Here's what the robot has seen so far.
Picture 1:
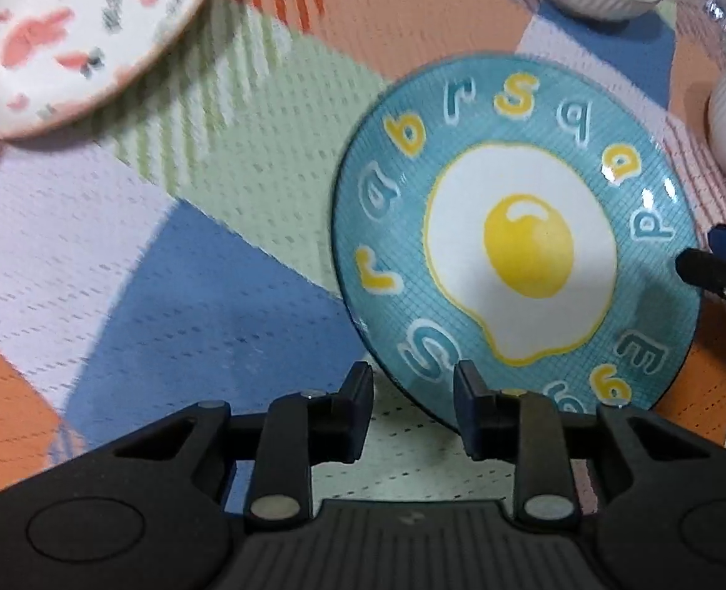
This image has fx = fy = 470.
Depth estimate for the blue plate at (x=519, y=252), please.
roughly 22 cm
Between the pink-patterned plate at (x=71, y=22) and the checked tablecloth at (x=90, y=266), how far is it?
roughly 17 cm
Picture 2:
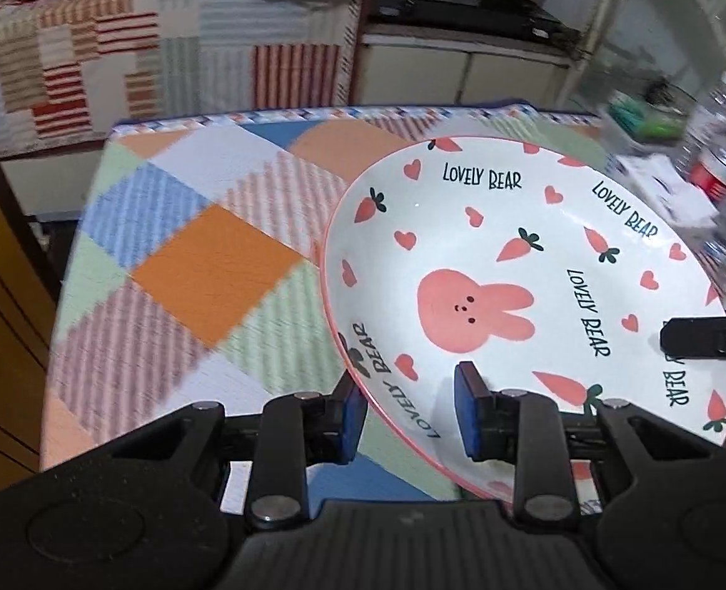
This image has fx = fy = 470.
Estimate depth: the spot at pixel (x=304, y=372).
roughly 36 cm
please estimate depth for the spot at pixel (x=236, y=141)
roughly 54 cm
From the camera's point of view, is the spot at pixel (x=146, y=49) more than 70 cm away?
yes
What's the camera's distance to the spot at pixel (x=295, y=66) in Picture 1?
roughly 24 cm
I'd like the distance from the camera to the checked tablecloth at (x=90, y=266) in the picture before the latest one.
roughly 20 cm
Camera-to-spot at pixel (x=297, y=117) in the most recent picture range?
roughly 59 cm
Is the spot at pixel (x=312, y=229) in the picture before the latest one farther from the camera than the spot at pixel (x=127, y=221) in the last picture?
no
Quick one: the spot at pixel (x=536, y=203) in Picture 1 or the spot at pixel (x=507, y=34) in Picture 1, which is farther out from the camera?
the spot at pixel (x=507, y=34) in Picture 1
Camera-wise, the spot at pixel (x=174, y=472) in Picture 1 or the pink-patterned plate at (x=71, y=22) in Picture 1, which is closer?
the spot at pixel (x=174, y=472) in Picture 1
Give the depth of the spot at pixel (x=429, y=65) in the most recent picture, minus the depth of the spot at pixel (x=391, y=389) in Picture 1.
107 cm
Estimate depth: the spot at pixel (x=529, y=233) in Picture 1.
roughly 22 cm
